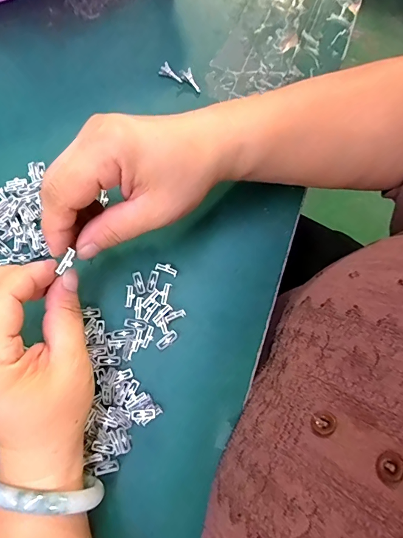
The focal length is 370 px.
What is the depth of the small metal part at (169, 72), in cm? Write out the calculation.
Edge pixels: (164, 61), (182, 83)
True size ≈ 2.3 cm
Size in pixels = √((182 - 164)² + (83 - 61)²) = 28 px
Distance from the camera = focal length × true size / size in pixels = 370 × 2.3 / 28 = 30.4 cm
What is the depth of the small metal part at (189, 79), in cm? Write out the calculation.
Edge pixels: (187, 68), (199, 94)
True size ≈ 2.4 cm
Size in pixels = √((199 - 187)² + (94 - 68)²) = 29 px
Distance from the camera = focal length × true size / size in pixels = 370 × 2.4 / 29 = 30.6 cm
